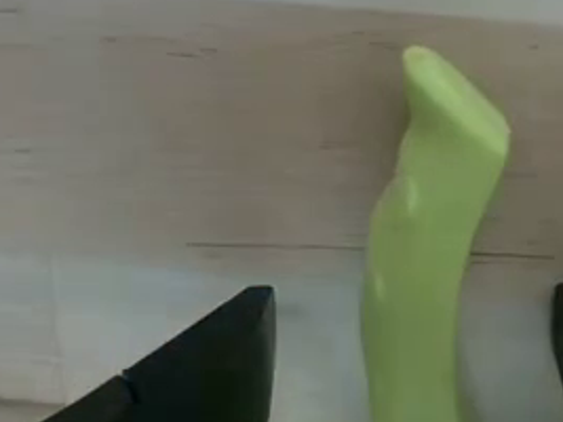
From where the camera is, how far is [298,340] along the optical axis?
0.388 feet

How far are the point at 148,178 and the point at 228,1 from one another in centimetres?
3.1

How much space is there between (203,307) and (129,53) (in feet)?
0.14

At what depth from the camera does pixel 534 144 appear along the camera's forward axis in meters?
0.10

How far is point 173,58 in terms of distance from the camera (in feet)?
0.34

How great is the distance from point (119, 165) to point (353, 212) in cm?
3.7

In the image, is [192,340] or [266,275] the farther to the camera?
[266,275]

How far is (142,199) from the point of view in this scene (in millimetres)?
113

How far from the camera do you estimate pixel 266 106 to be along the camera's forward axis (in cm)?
10.3

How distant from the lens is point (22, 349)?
12.9 centimetres

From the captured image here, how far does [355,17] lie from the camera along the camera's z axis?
0.10 m

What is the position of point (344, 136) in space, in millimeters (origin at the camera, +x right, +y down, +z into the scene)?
(10, -11, 102)

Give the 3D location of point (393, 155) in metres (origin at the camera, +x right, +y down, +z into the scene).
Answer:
(0.017, -0.008, 0.102)

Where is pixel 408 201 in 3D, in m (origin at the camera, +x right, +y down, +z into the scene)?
(0.018, -0.001, 0.097)

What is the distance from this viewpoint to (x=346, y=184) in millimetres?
105

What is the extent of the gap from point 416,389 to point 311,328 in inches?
0.80

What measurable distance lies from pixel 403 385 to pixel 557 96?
0.167 feet

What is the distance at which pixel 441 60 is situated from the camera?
92 millimetres

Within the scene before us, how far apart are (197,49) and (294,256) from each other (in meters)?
0.04

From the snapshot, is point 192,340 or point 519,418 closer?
point 192,340
